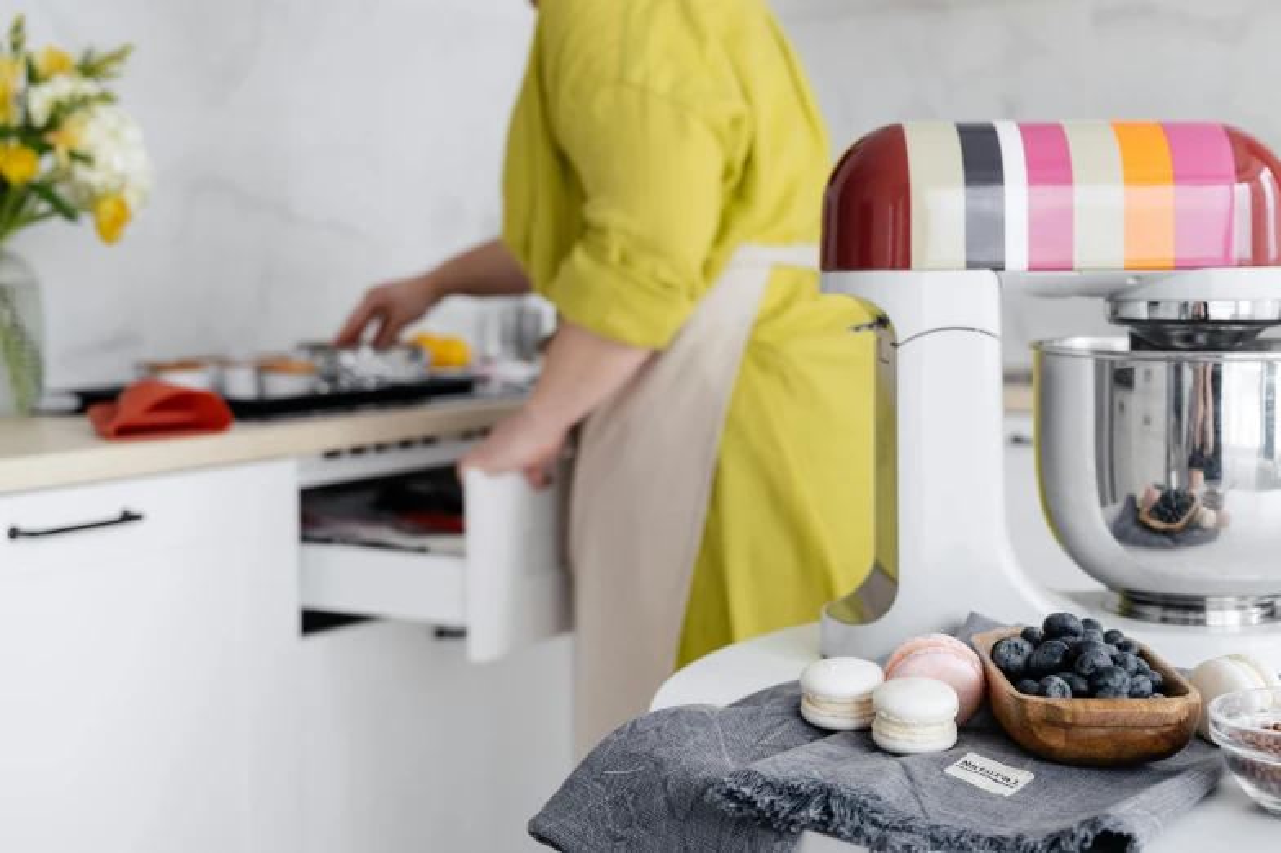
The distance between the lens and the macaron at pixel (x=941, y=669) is 48.6in.
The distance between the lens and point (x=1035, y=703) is 46.2in.
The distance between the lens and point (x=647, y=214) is 72.8in.
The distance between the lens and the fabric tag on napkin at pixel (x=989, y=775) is 45.4in.
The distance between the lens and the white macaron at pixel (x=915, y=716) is 46.4in.
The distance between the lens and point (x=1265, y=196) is 55.0in.
